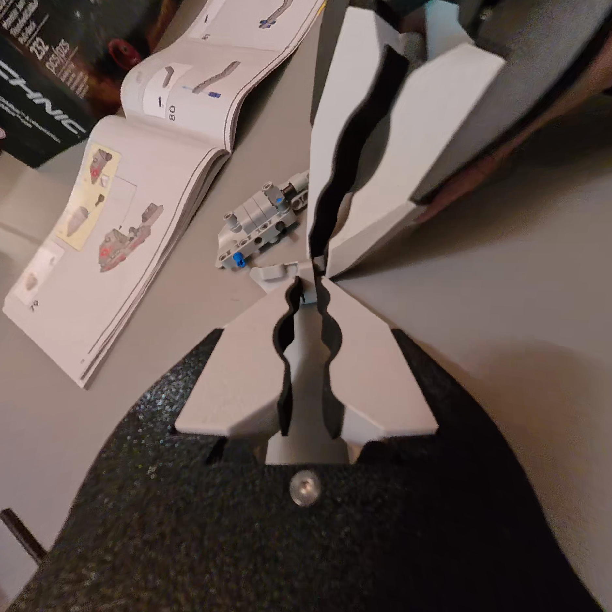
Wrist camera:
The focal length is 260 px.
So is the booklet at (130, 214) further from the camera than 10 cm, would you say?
yep
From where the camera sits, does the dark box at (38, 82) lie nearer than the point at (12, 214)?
yep
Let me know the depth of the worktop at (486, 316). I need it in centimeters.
approximately 12.8 cm
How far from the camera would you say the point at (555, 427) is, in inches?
approximately 4.3 in
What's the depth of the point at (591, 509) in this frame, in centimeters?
approximately 10.1 cm
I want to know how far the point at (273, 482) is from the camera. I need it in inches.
approximately 2.0 in
